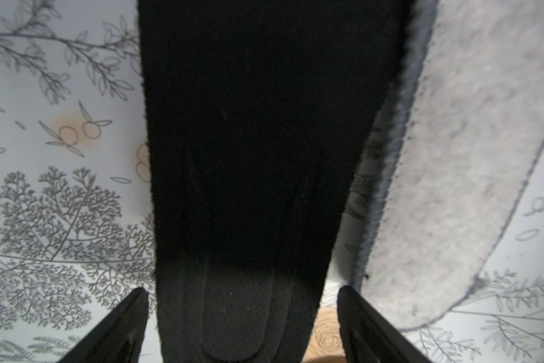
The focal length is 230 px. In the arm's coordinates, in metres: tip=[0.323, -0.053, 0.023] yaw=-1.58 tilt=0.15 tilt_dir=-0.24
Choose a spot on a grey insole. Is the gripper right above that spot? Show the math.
Grey insole: pixel (470, 144)
Going straight down, the gripper lands at: (239, 293)
Gap right in the image ≈ 0.072 m
Gap up in the image ≈ 0.063 m
Image right, in the arm's axes = (cos(yaw), sin(yaw)) = (cos(-1.58), sin(-1.58)) = (-0.009, -1.000)
Image up, in the arm's axes = (-sin(yaw), cos(yaw)) = (1.000, -0.009)
Move = gap right × image right + gap up × image up = 0.072 × (-0.009, -1.000) + 0.063 × (1.000, -0.009) = (0.062, -0.073) m
Target = tip + move = (0.323, -0.053) + (0.062, -0.073) = (0.385, -0.126) m
Length of the move = √(0.062² + (-0.073)²) = 0.096 m
Lined up (within 0.02 m)? 0.096 ≥ 0.02, so no
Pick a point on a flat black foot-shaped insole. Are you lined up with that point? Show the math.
Flat black foot-shaped insole: pixel (261, 126)
Going straight down, the gripper lands at: (239, 293)
Gap right in the image ≈ 0.007 m
Gap up in the image ≈ 0.067 m
Image right, in the arm's axes = (cos(yaw), sin(yaw)) = (cos(-1.58), sin(-1.58)) = (-0.009, -1.000)
Image up, in the arm's axes = (-sin(yaw), cos(yaw)) = (1.000, -0.009)
Move = gap right × image right + gap up × image up = 0.007 × (-0.009, -1.000) + 0.067 × (1.000, -0.009) = (0.067, -0.008) m
Target = tip + move = (0.323, -0.053) + (0.067, -0.008) = (0.390, -0.061) m
Length of the move = √(0.067² + (-0.008)²) = 0.067 m
Lined up (within 0.02 m)? 0.067 ≥ 0.02, so no
